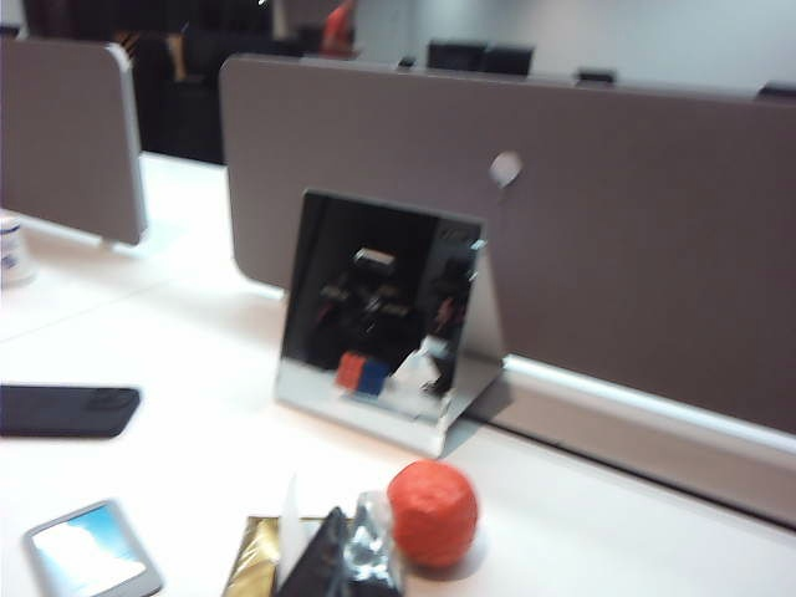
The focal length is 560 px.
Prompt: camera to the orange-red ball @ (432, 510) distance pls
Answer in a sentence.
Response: In camera coordinates, the orange-red ball @ (432, 510) has a depth of 0.393 meters.

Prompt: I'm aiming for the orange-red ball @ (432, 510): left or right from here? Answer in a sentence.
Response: The side of the gripper that the orange-red ball @ (432, 510) is on is the right.

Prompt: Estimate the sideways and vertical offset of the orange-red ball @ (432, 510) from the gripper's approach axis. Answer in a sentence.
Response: Aligning the claw with the orange-red ball @ (432, 510) in gripper coordinates takes 0.024 meters right and 0.250 meters down.

